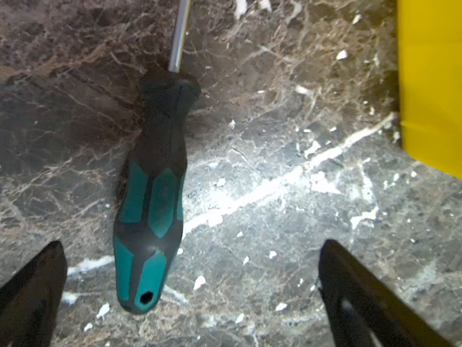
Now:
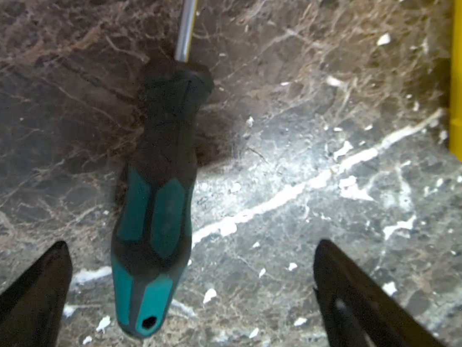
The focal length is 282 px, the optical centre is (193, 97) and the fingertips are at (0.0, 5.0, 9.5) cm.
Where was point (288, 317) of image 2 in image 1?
[270, 302]
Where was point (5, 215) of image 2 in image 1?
[17, 209]
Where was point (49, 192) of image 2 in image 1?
[58, 187]
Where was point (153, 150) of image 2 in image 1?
[150, 146]
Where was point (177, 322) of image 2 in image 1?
[170, 308]
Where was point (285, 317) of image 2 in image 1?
[267, 302]
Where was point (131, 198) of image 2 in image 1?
[131, 187]
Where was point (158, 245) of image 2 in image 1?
[155, 226]
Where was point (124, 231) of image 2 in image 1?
[125, 215]
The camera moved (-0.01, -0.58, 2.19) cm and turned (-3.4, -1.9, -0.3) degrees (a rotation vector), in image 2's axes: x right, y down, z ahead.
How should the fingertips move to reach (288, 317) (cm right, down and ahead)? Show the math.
In image 1: (270, 302)
Lens distortion: small
Without the rotation = (270, 302) rotated by (3.4, 1.9, 0.3) degrees = (276, 280)
Shift in y = 280 - 317 = -37 px
Pixels from centre = 280 - 97 = 183 px
Depth = (focal length * move down - pixels from centre * move ahead) / shift = (282 * (-0.58) - 183 * 2.19) / (-37) = (-163.56 - 400.77) / (-37) = -564.33 / (-37) = 15.3 cm
Right of the camera ≈ 5.2 cm
Down from the camera ≈ 11.2 cm
From the fingertips = (right, down, depth) - fingertips = (5.2, 11.2, 15.3) - (0.0, 5.0, 9.5) = (5.2, 6.2, 5.8) cm
Would closing now pinch that exact spot? no
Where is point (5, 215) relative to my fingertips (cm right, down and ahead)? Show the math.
In image 1: (17, 209)
Lens distortion: small
Without the rotation = (17, 209) rotated by (3.4, 1.9, 0.3) degrees = (33, 187)
Shift in x = 33 - 5 = 28 px
Pixels from centre = 33 - 193 = -160 px
Depth = (focal length * move right - pixels from centre * move ahead) / shift = (282 * (-0.01) - (-160) * 2.19) / 28 = (-2.82 - (-350.4)) / 28 = 347.58 / 28 = 12.4 cm
Right of the camera ≈ -8.3 cm
Down from the camera ≈ 4.9 cm
From the fingertips = (right, down, depth) - fingertips = (-8.3, 4.9, 12.4) - (0.0, 5.0, 9.5) = (-8.3, -0.1, 2.9) cm
Would closing now pinch that exact spot? no
